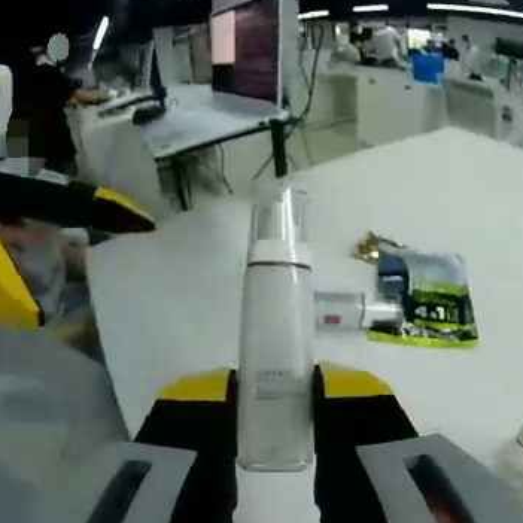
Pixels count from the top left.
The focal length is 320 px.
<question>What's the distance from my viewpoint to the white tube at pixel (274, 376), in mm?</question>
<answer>103 mm.</answer>
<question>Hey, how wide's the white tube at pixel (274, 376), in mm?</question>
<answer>27 mm.</answer>
